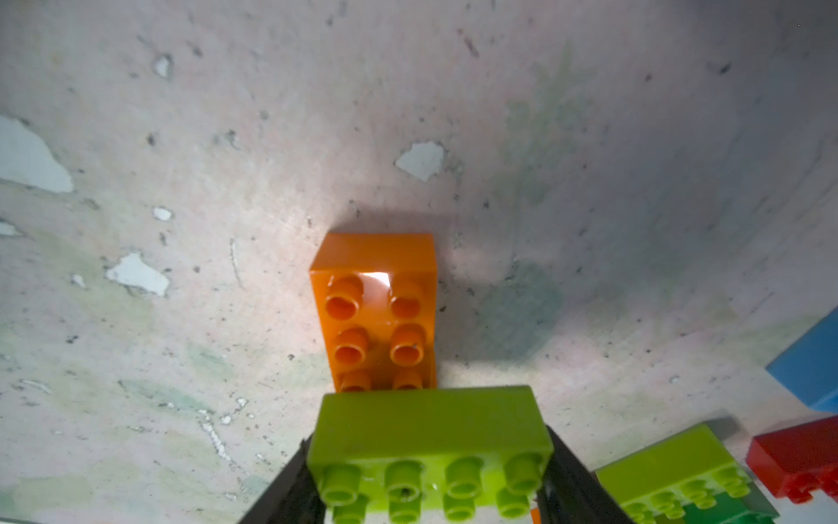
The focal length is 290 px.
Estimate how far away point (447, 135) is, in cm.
7.6
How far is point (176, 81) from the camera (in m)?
0.068
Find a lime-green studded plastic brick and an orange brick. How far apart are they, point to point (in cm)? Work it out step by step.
Lime-green studded plastic brick: pixel (449, 450), depth ≈ 7.0 cm
Orange brick: pixel (373, 274), depth ≈ 7.1 cm
Gap in the image plane ≈ 4.3 cm
Depth gap = 7.1 - 7.0 = 0.1 cm
Distance = √(gap in the image plane² + depth gap²) = √(4.3² + 0.1²) = 4.3 cm
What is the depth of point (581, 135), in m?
0.078
